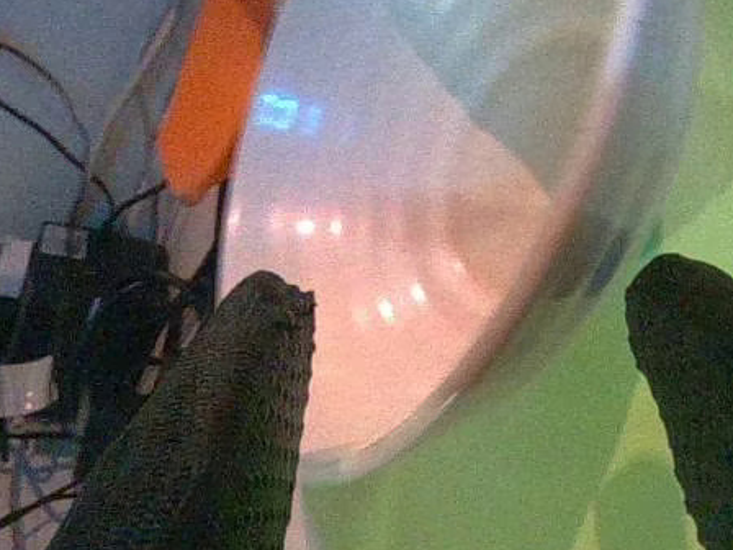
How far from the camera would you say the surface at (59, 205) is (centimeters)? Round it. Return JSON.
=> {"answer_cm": 62}
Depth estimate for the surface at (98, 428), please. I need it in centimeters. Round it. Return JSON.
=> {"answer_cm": 42}
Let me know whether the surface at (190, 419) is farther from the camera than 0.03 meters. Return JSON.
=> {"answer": true}
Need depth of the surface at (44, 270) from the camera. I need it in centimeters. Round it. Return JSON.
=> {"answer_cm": 56}
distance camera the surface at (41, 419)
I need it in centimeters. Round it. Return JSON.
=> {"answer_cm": 57}
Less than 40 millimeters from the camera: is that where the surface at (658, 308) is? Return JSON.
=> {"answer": false}
